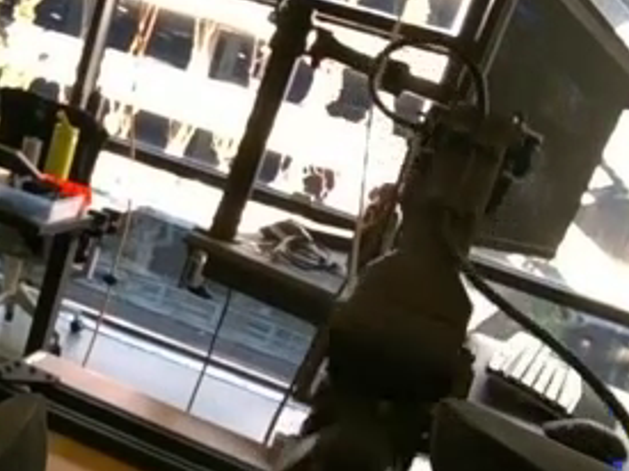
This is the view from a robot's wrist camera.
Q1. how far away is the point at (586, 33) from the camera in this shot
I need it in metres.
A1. around 1.163 metres

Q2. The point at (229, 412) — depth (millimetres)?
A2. around 2895 millimetres

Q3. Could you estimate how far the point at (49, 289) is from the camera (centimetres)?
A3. around 242.5 centimetres

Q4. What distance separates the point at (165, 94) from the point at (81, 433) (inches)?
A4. around 112.9 inches

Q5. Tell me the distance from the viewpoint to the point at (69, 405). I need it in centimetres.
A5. around 77.1 centimetres

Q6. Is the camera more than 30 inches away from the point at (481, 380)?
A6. yes

